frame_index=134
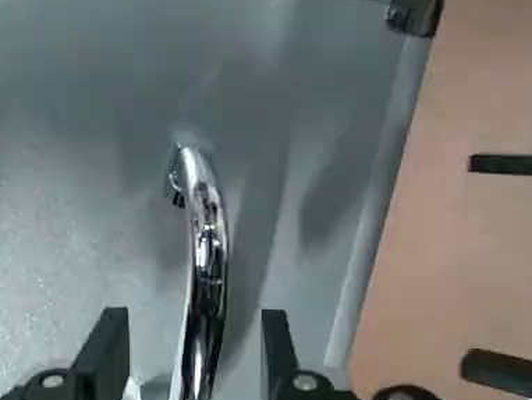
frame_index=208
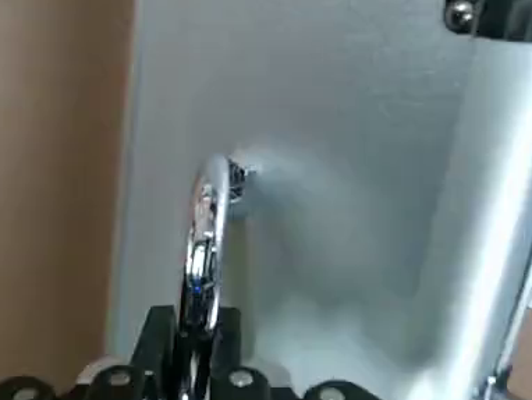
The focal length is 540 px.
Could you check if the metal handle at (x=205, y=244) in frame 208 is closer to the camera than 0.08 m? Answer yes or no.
no
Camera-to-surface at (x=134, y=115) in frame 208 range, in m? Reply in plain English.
The camera is separated from the surface at (x=134, y=115) in frame 208 by 0.271 m.
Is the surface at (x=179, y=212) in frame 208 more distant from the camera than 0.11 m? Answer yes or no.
yes
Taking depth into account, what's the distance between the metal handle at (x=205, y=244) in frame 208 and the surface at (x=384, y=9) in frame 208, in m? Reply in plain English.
The distance of the metal handle at (x=205, y=244) in frame 208 from the surface at (x=384, y=9) in frame 208 is about 0.078 m.
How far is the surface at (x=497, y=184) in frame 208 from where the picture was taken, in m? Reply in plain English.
Judging by eye, the surface at (x=497, y=184) in frame 208 is 0.136 m from the camera.
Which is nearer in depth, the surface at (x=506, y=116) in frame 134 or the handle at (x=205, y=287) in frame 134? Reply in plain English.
Between the surface at (x=506, y=116) in frame 134 and the handle at (x=205, y=287) in frame 134, the one more in the foreground is the handle at (x=205, y=287) in frame 134.
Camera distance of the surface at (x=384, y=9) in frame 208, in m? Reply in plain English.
Judging by eye, the surface at (x=384, y=9) in frame 208 is 0.142 m from the camera.
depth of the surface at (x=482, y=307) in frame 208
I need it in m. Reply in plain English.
The camera's distance to the surface at (x=482, y=307) in frame 208 comes out to 0.147 m.
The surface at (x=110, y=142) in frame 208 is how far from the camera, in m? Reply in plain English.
The camera sees the surface at (x=110, y=142) in frame 208 at a depth of 0.368 m.
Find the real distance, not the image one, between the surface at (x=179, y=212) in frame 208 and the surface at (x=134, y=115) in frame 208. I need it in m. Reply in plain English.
Measured point to point, the surface at (x=179, y=212) in frame 208 and the surface at (x=134, y=115) in frame 208 are 0.073 m apart.
